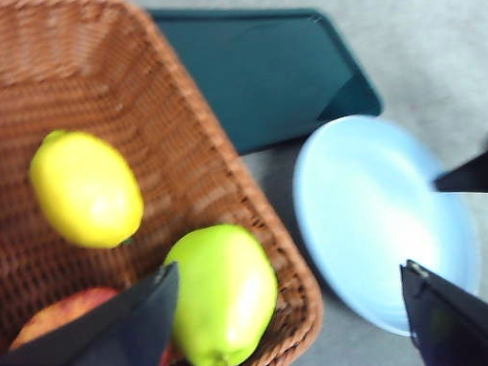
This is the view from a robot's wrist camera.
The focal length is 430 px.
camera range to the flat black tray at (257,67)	45.3 cm
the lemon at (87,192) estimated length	8.0 cm
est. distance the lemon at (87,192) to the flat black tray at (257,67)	25.7 cm
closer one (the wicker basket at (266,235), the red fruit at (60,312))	the red fruit
